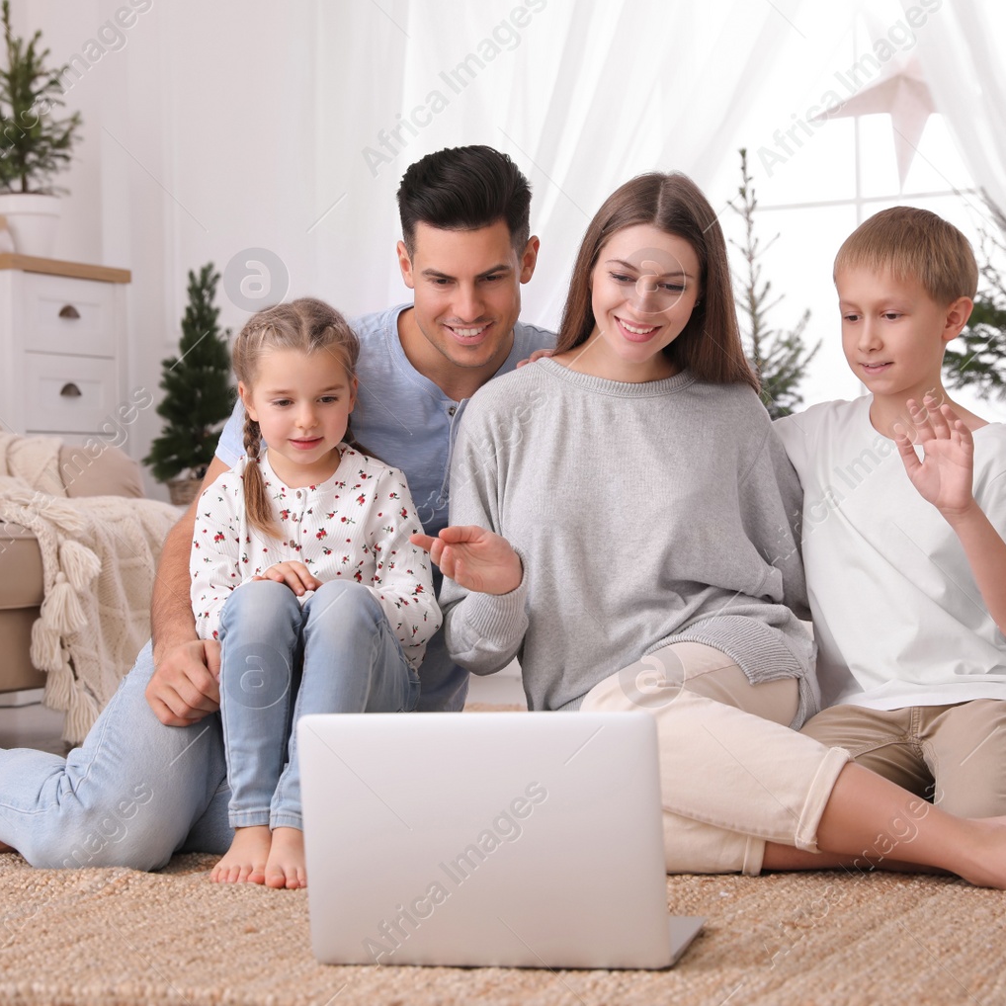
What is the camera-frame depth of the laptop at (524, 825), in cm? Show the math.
Edge pixels: (309, 918), (702, 918)
Actual size across the line of sight ~ 28.1 cm
Size in the image = 702 - 309 = 393 px
Focal length ~ 1430 px
Depth = focal length * actual size / size in the image = 1430 * 28.1 / 393 = 102.2 cm
